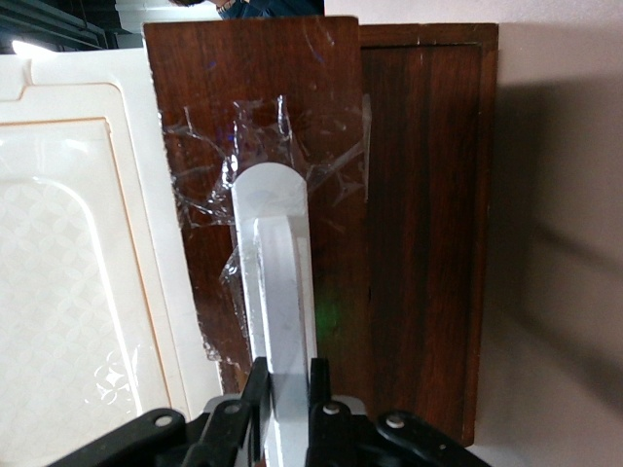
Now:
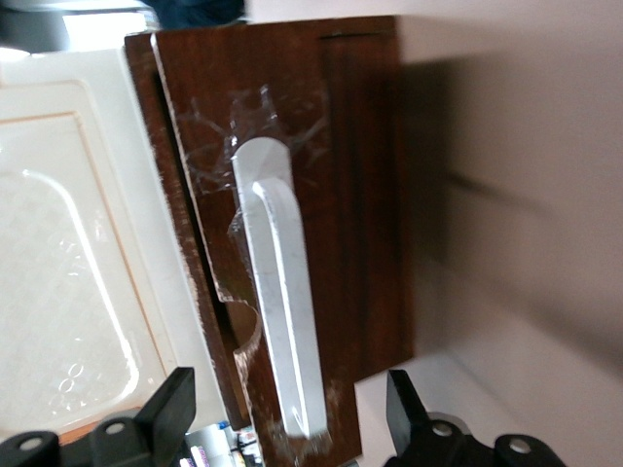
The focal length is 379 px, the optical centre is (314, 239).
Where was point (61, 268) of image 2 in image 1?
[73, 289]
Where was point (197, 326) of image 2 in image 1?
[215, 372]
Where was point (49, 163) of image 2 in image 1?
[71, 173]
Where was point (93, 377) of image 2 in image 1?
[96, 413]
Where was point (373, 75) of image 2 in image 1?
[459, 96]
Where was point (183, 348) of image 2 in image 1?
[197, 395]
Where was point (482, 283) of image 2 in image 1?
[588, 382]
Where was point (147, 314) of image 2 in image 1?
[161, 352]
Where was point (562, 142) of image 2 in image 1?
out of view
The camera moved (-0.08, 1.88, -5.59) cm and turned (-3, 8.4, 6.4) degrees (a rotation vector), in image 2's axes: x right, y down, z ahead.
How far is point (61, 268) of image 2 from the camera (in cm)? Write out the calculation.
Same point in image 1: (73, 289)
Lens distortion: small
With the camera's turn undone = (73, 289) rotated by (3, -8.4, -6.4) degrees = (-4, 306)
Disparity in x = -4 − 61 = -65 px
Pixels from centre = -4 − 314 = -318 px
Depth = (focal length × move right − pixels from centre × move ahead) ÷ disparity = (379 × (-0.08) − (-318) × (-5.59)) ÷ (-65) = (-30.32 − 1777.62) ÷ (-65) = -1807.94 ÷ (-65) = 27.8 cm
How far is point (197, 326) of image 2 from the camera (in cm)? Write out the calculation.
Same point in image 1: (215, 372)
Lens distortion: small
With the camera's turn undone = (215, 372) rotated by (3, -8.4, -6.4) degrees = (171, 369)
Disparity in y = 369 − 326 = 43 px
Pixels from centre = 369 − 239 = 130 px
Depth = (focal length × move down − pixels from centre × move ahead) ÷ disparity = (379 × 1.88 − 130 × (-5.59)) ÷ 43 = (712.52 − (-726.7)) ÷ 43 = 1439.22 ÷ 43 = 33.5 cm
